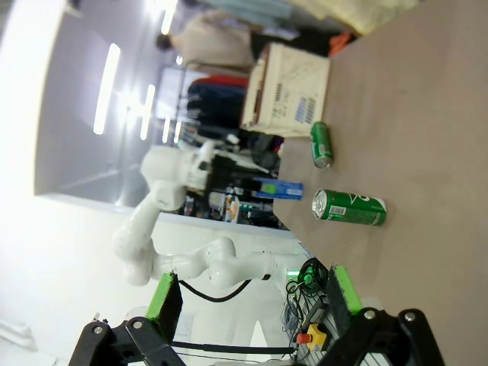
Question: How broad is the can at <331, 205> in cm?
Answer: 4.9 cm

